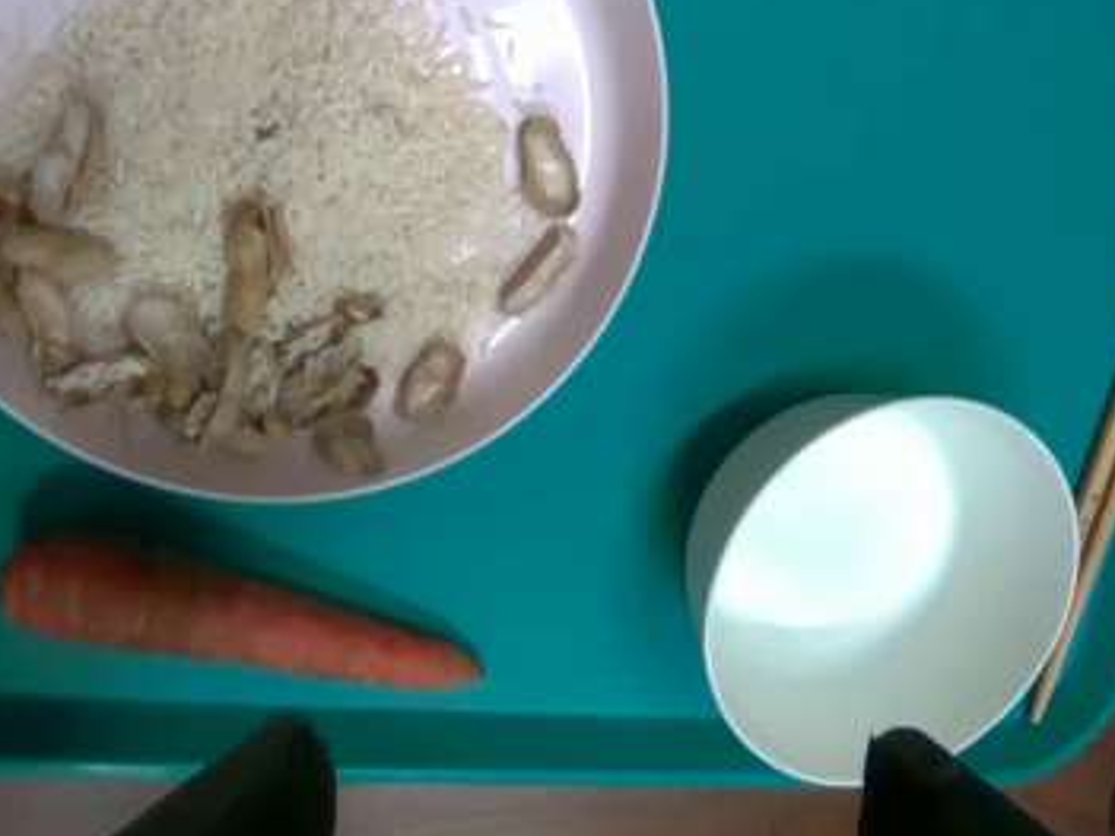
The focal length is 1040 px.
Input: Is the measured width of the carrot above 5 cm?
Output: No.
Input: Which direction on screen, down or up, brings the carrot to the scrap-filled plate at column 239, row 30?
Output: up
